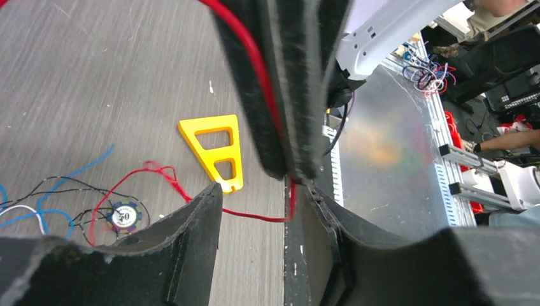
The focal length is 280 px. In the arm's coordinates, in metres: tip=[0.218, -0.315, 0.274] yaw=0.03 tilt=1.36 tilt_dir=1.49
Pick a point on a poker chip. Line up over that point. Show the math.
Poker chip: at (124, 219)
Going straight down, the gripper lands at: (176, 247)
Offset right in the picture ≈ -0.068 m
Offset up in the picture ≈ 0.028 m
Picture right, in the arm's axes = (cos(yaw), sin(yaw)) = (cos(0.03), sin(0.03)) = (1.000, 0.030)
Picture up, in the arm's axes = (-sin(yaw), cos(yaw)) = (-0.030, 1.000)
Move = offset right · picture right + offset up · picture up = -0.068 · (1.000, 0.030) + 0.028 · (-0.030, 1.000) = (-0.069, 0.026) m
New position = tip + move = (0.218, -0.315) + (-0.069, 0.026) = (0.149, -0.289) m
Distance to move = √((-0.069)² + 0.026²) = 0.074 m
Lined up before the move (within 0.02 m)? 0.074 ≥ 0.02, so no
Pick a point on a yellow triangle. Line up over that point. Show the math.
Yellow triangle: at (201, 125)
Going straight down, the gripper lands at: (176, 247)
Offset right in the picture ≈ 0.009 m
Offset up in the picture ≈ 0.179 m
Picture right, in the arm's axes = (cos(yaw), sin(yaw)) = (cos(0.03), sin(0.03)) = (1.000, 0.030)
Picture up, in the arm's axes = (-sin(yaw), cos(yaw)) = (-0.030, 1.000)
Move = offset right · picture right + offset up · picture up = 0.009 · (1.000, 0.030) + 0.179 · (-0.030, 1.000) = (0.004, 0.179) m
New position = tip + move = (0.218, -0.315) + (0.004, 0.179) = (0.222, -0.136) m
Distance to move = √(0.004² + 0.179²) = 0.179 m
Lined up before the move (within 0.02 m)? 0.179 ≥ 0.02, so no
